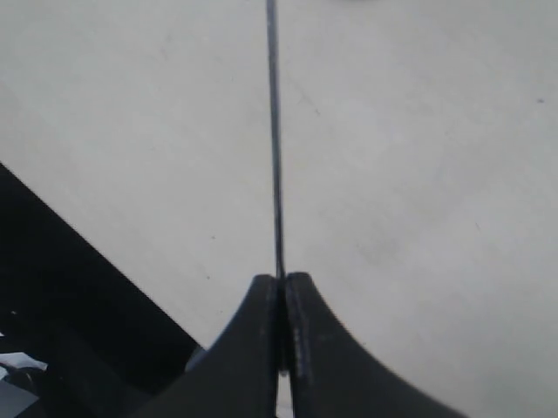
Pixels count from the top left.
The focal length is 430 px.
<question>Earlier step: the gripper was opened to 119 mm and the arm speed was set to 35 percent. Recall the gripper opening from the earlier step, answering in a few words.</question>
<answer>119 mm</answer>
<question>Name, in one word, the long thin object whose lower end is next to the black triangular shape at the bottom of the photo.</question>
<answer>Rod</answer>
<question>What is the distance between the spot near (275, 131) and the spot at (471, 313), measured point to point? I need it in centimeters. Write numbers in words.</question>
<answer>Thirteen centimetres.</answer>
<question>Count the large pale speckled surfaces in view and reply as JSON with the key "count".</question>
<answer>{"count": 1}</answer>
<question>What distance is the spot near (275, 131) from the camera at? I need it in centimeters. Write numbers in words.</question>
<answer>Twenty-one centimetres.</answer>
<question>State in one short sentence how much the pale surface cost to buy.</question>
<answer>I can't tell the surface's price from the photo.</answer>
